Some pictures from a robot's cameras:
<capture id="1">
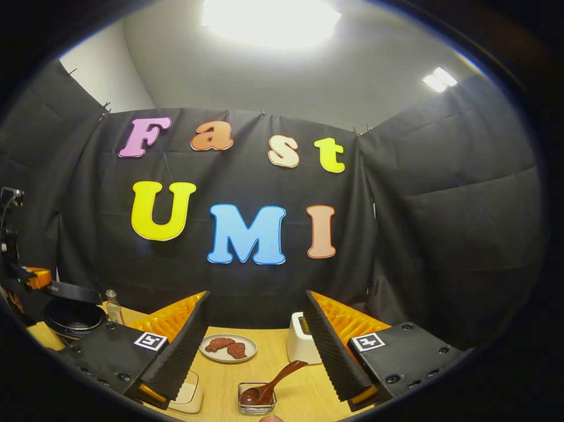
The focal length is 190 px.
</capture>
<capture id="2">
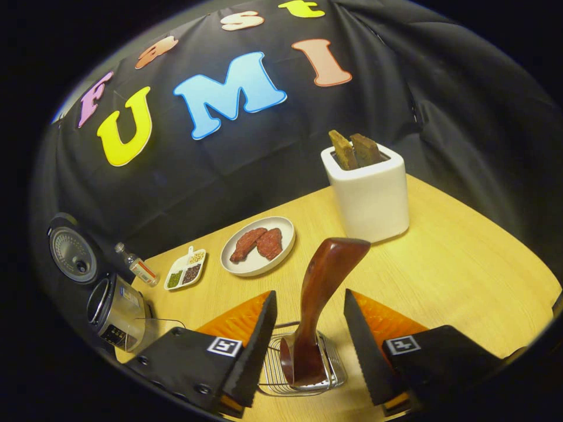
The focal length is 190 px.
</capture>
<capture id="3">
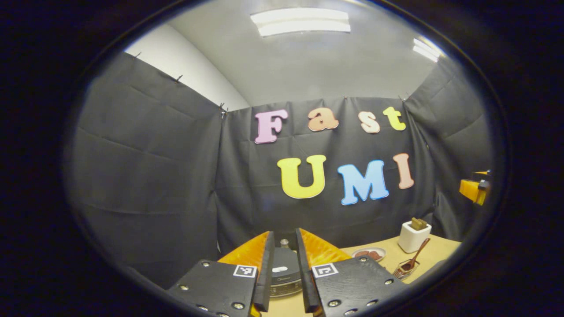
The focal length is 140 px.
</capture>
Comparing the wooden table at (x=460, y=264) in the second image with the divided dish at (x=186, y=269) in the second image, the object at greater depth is the divided dish.
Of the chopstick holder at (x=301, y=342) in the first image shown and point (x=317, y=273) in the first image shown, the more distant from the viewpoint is point (x=317, y=273) in the first image shown.
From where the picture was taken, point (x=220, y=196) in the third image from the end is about 0.869 m away.
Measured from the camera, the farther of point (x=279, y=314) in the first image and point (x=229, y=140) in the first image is point (x=229, y=140) in the first image.
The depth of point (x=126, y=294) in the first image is 0.602 m.
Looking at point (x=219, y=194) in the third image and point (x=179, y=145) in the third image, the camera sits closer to point (x=179, y=145) in the third image.
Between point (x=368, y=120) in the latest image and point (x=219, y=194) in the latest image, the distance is 1.391 m.
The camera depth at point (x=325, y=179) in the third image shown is 0.910 m.
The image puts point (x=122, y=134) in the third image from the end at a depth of 0.750 m.
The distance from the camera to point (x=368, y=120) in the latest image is 0.968 m.
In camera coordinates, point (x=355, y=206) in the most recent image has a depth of 0.790 m.
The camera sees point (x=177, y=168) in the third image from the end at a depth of 0.835 m.
